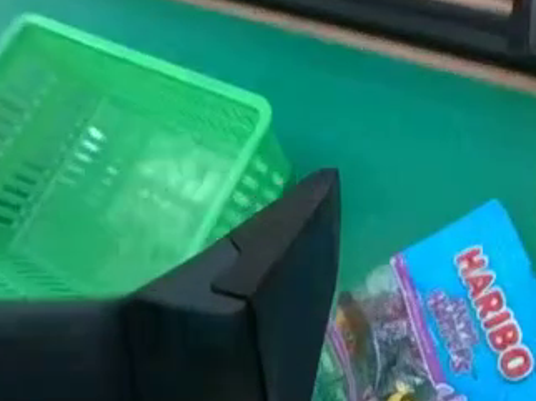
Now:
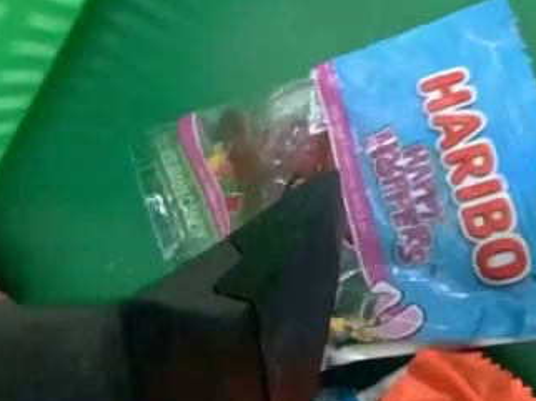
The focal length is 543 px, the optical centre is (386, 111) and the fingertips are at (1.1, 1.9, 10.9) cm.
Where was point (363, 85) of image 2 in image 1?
[421, 263]
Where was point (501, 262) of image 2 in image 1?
[515, 364]
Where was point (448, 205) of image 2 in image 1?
[479, 332]
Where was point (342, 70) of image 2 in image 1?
[407, 255]
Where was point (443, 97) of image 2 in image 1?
[469, 265]
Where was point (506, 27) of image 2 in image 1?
[502, 218]
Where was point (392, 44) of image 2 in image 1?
[436, 236]
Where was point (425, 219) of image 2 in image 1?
[466, 342]
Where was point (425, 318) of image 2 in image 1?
out of view
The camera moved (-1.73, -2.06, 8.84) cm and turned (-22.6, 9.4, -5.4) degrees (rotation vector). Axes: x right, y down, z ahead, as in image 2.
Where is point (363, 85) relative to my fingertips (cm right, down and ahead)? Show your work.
Same point in image 1: (421, 263)
Lens distortion: small
Without the rotation = (421, 263) rotated by (22.6, -9.4, 5.4) degrees = (327, 43)
Shift in y = 43 - 85 = -42 px
Pixels from centre = 43 - 111 = -68 px
Depth = (focal length × move down - pixels from centre × move ahead) / shift = (543 × (-2.06) - (-68) × 8.84) / (-42) = (-1118.58 - (-601.12)) / (-42) = -517.46 / (-42) = 12.3 cm
Right of the camera = (x - centre x) × depth / focal length = (363 - 386) × 12.3 / 543 = -0.5 cm
Down from the camera = (y - centre y) × depth / focal length = (85 - 111) × 12.3 / 543 = -0.6 cm
Offset = (right, down, depth) - fingertips = (-0.5, -0.6, 12.3) - (1.1, 1.9, 10.9) = (-1.6, -2.5, 1.4) cm
If I closed now, would that point be between the fingertips? no
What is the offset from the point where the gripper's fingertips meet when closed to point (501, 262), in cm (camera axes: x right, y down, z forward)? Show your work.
Same point in image 1: (515, 364)
Lens distortion: small
Without the rotation = (515, 364) rotated by (22.6, -9.4, 5.4) degrees = (403, 136)
Shift in y = 136 - 262 = -126 px
Pixels from centre = 136 - 111 = 25 px
Depth = (focal length × move down - pixels from centre × move ahead) / shift = (543 × (-2.06) - 25 × 8.84) / (-126) = (-1118.58 - 221) / (-126) = -1339.58 / (-126) = 10.6 cm
Right of the camera = (x - centre x) × depth / focal length = (501 - 386) × 10.6 / 543 = 2.2 cm
Down from the camera = (y - centre y) × depth / focal length = (262 - 111) × 10.6 / 543 = 2.9 cm
Offset = (right, down, depth) - fingertips = (2.2, 2.9, 10.6) - (1.1, 1.9, 10.9) = (1.1, 1.0, -0.3) cm
If I closed now, would that point be between the fingertips? yes
